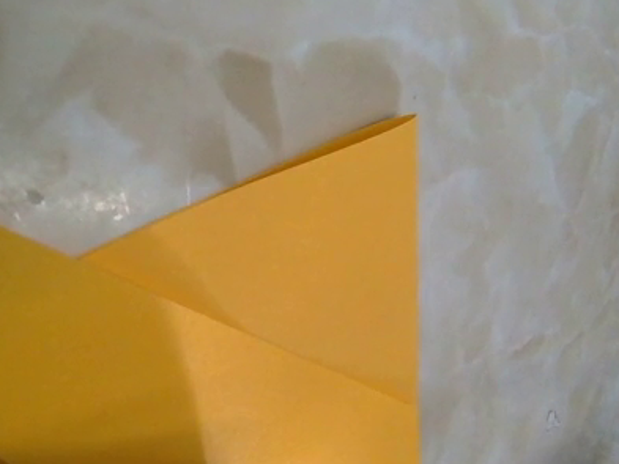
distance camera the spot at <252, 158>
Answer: 8.3 centimetres.
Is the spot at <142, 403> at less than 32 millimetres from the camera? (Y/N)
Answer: N.
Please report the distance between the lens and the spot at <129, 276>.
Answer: 7.0 centimetres.
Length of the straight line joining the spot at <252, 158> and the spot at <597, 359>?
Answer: 19.7 centimetres.
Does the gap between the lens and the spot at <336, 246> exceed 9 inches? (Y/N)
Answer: N.
